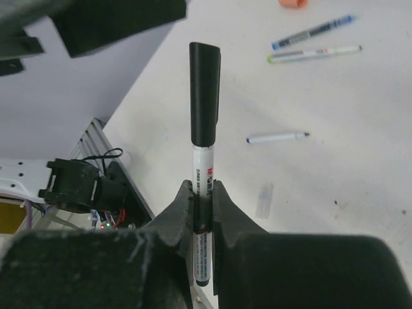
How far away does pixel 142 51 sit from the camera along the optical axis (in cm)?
68.7

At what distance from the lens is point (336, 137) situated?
0.986ft

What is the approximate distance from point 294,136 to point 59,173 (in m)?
0.358

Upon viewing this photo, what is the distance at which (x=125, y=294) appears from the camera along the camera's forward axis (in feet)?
0.097

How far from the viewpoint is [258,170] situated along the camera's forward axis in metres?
0.349

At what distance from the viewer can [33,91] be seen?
596mm

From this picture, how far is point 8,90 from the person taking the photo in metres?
0.566

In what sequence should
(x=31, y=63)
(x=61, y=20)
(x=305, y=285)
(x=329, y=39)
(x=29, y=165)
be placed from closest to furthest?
1. (x=305, y=285)
2. (x=61, y=20)
3. (x=329, y=39)
4. (x=29, y=165)
5. (x=31, y=63)

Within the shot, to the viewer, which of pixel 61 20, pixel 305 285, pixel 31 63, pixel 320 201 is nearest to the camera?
pixel 305 285

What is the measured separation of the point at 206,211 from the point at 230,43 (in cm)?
42.6

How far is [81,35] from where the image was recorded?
0.436 feet

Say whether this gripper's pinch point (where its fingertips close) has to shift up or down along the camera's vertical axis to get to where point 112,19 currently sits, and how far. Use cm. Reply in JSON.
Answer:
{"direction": "up", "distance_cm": 8.6}

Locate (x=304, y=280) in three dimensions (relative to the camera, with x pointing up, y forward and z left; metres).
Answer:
(-0.015, 0.030, -0.012)

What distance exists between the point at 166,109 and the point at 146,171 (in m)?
0.132

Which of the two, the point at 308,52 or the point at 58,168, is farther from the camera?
the point at 58,168

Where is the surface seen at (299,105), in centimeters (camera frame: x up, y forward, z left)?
(6.9, 34.3, -12.7)

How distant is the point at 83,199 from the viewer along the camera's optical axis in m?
0.403

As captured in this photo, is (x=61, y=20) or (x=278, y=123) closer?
(x=61, y=20)

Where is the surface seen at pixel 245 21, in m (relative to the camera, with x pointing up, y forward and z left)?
(0.251, 0.464, -0.072)

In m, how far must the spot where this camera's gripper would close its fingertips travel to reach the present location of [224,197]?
0.038

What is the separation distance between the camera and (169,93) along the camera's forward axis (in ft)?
1.744

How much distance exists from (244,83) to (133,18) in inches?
12.34

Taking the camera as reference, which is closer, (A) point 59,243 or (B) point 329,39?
(A) point 59,243

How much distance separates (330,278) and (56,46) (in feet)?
2.313

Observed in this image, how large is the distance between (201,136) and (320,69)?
0.306 m

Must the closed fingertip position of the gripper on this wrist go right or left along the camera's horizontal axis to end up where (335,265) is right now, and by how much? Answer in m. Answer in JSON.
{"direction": "right", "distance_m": 0.018}

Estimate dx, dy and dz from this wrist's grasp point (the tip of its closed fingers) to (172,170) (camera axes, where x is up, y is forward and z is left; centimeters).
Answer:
(-0.7, 29.9, 6.0)
